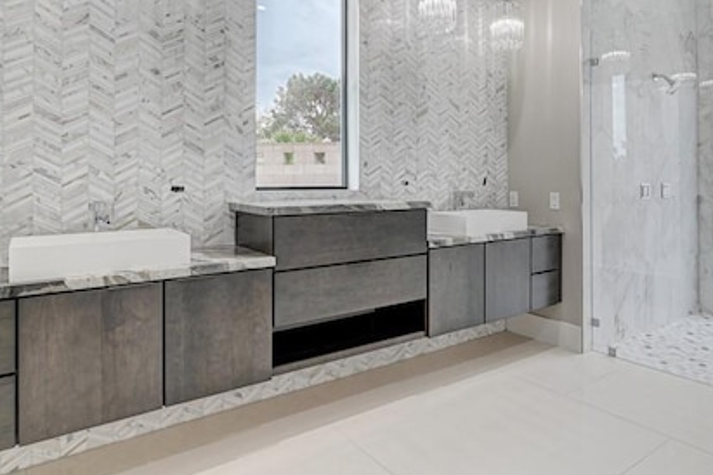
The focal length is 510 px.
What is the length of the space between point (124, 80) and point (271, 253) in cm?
114

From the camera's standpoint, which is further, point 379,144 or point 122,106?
point 379,144

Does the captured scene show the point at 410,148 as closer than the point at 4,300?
No

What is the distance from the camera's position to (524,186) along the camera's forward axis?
4.05 m

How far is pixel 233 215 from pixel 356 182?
866 mm

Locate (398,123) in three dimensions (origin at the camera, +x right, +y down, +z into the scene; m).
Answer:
(0.30, -0.81, 3.58)

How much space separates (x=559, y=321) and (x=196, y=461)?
2.65 metres

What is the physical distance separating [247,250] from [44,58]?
1.29m

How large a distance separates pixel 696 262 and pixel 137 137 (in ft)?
14.5

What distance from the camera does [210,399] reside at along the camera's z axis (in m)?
3.04

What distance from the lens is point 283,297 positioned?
265 cm

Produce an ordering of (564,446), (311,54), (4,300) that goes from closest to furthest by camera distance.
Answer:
(4,300)
(564,446)
(311,54)

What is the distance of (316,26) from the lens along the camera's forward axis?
3353 mm

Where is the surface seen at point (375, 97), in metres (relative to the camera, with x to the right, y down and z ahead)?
(0.14, -0.96, 3.47)

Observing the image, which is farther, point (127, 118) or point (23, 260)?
point (127, 118)

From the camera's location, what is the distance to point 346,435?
8.86 feet

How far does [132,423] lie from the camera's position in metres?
2.79

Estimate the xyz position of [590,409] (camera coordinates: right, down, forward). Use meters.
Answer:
(1.31, 0.95, 2.84)

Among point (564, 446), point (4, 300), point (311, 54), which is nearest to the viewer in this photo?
point (4, 300)

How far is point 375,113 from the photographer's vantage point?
3.48 metres

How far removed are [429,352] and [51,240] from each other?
253 centimetres

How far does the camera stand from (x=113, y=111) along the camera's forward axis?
2648mm

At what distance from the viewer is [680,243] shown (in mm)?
4213
